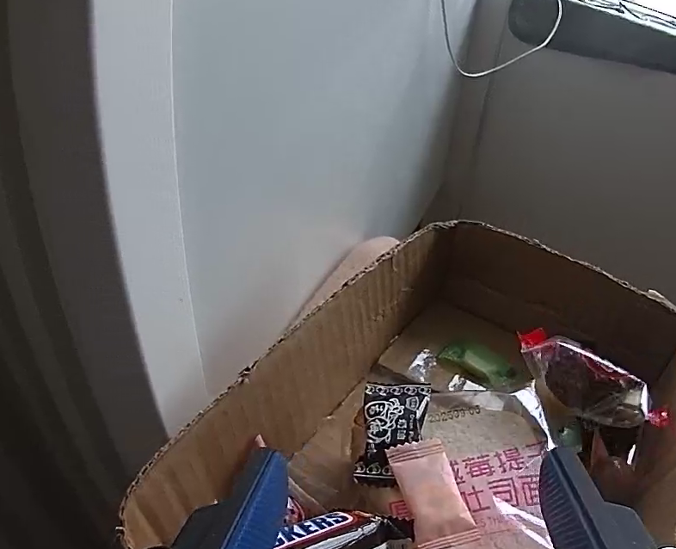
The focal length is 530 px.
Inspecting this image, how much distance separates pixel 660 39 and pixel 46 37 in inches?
27.97

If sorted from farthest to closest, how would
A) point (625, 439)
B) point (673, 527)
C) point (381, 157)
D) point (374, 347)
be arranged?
point (381, 157) > point (374, 347) > point (625, 439) > point (673, 527)

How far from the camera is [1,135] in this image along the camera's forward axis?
0.149 m

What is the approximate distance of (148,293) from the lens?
0.567 feet

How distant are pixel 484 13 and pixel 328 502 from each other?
655 mm

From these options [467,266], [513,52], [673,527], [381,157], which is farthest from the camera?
[513,52]

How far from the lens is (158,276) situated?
0.582 ft

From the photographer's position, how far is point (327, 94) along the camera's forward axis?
293 millimetres

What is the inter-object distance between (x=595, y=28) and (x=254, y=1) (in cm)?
58.9

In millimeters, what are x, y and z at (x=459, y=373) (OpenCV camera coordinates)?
(67, 55, 283)

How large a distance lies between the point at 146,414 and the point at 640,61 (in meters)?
0.703

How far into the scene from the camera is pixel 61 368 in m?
0.214

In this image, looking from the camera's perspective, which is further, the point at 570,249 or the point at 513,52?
the point at 570,249

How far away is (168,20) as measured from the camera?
5.55 inches

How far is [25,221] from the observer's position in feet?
0.547

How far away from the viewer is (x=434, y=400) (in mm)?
220

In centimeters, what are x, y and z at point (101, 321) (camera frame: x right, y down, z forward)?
(-8.5, 1.5, 17.6)

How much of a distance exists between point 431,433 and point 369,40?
0.829 feet

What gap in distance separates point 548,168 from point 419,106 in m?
0.306

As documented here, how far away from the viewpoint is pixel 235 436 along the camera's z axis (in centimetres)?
19.9

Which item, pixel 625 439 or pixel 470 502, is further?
pixel 625 439

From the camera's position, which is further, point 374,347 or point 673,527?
point 374,347

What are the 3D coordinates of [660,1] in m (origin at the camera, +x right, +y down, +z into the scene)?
(0.830, -0.772, 1.101)
